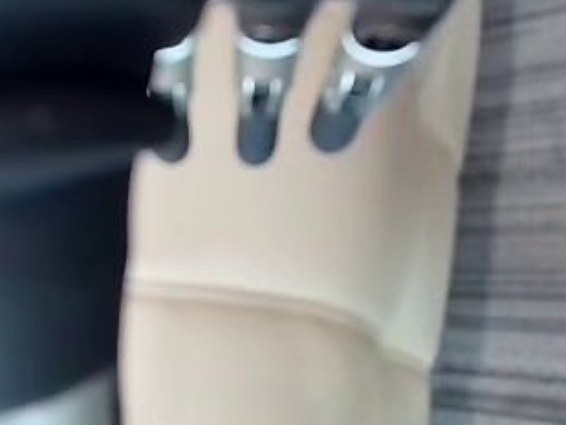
- From this vantage point, how far off is the spot at pixel (176,83)?
- 0.133 metres
- The spot at pixel (367,215) and the spot at pixel (510,114): which one is nearer to the camera?
- the spot at pixel (367,215)
- Where along the depth axis is the spot at pixel (548,392), counting from the camera?
- 0.595 metres
- Is the spot at pixel (475,381) out past 1.2 metres from the camera? Reply YES or NO.
- NO
- Please tell me the depth of the spot at pixel (557,222) as seen from the camera.
- 0.644 metres
- How far is it from the spot at pixel (510,114) over to the spot at pixel (557,222)?
- 0.136 metres
